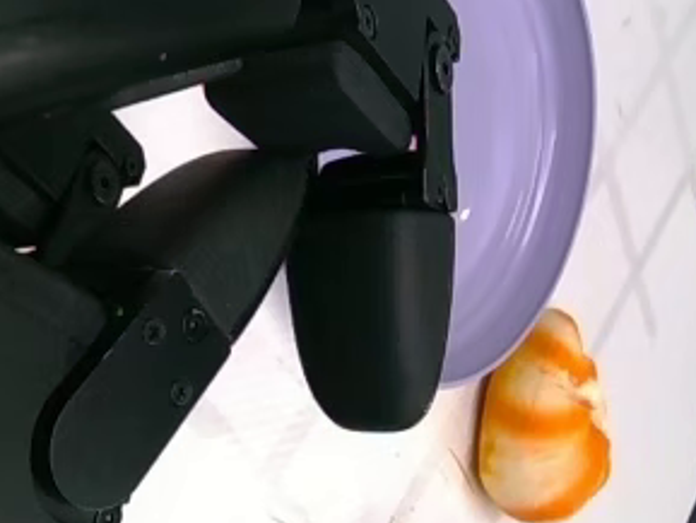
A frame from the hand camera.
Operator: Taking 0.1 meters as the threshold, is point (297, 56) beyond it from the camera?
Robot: yes
